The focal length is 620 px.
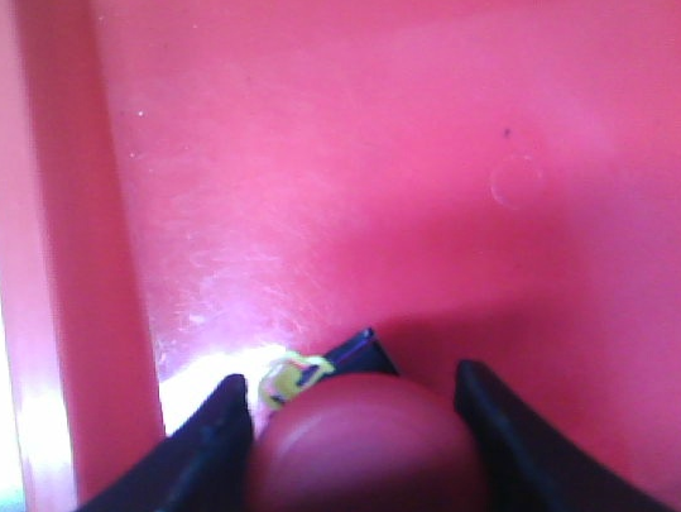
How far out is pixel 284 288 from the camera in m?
0.180

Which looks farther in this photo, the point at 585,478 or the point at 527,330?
the point at 527,330

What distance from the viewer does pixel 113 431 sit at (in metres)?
0.162

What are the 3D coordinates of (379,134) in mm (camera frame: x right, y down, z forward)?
(12, -37, 186)

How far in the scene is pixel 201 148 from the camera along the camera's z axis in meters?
0.186

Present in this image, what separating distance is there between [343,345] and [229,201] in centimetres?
5.4

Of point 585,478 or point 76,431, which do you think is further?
point 76,431

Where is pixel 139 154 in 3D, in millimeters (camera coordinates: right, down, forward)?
(-60, -30, 186)

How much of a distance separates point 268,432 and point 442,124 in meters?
0.119

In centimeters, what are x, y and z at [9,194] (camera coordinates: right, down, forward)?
(-8.3, -1.5, 15.8)

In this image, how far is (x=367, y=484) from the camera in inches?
3.55

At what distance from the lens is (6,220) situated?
15.6cm

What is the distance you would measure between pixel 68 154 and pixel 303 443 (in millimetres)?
126

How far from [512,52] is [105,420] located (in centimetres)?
15.5

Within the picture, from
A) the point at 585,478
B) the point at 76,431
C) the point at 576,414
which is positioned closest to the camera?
the point at 585,478

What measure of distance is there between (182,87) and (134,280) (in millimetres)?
59

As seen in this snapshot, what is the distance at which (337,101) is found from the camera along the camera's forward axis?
18.7 cm

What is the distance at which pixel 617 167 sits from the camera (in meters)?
0.182

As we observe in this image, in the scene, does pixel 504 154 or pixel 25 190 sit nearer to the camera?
pixel 25 190

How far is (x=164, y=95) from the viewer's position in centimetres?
18.8

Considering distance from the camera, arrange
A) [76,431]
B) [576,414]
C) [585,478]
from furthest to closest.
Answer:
[576,414] > [76,431] > [585,478]

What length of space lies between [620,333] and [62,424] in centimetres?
14.9

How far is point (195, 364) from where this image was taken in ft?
0.581
